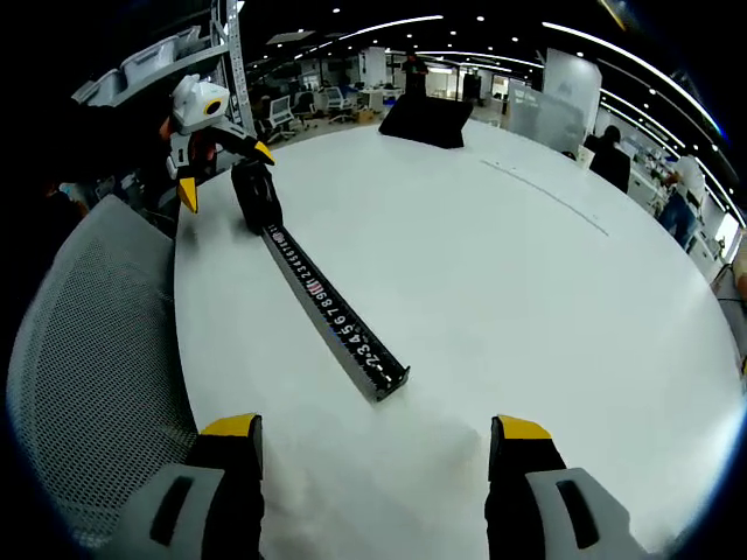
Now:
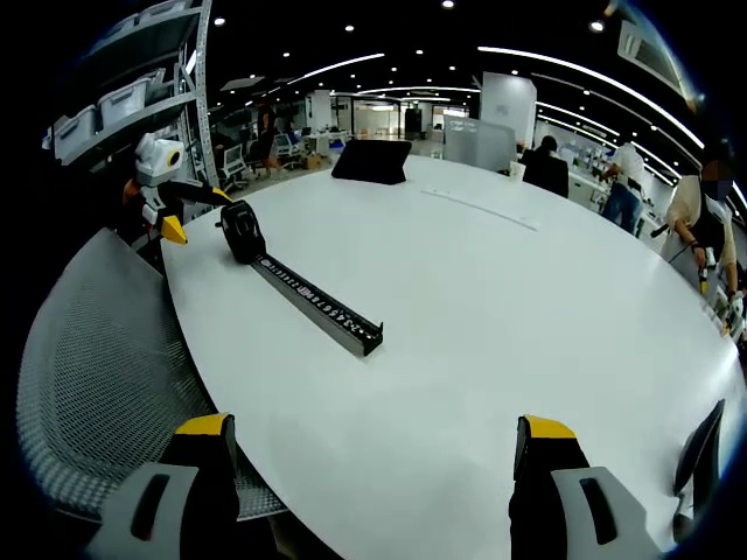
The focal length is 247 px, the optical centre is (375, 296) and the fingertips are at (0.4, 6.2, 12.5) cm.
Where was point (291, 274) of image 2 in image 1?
[303, 258]
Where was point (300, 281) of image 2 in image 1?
[313, 271]
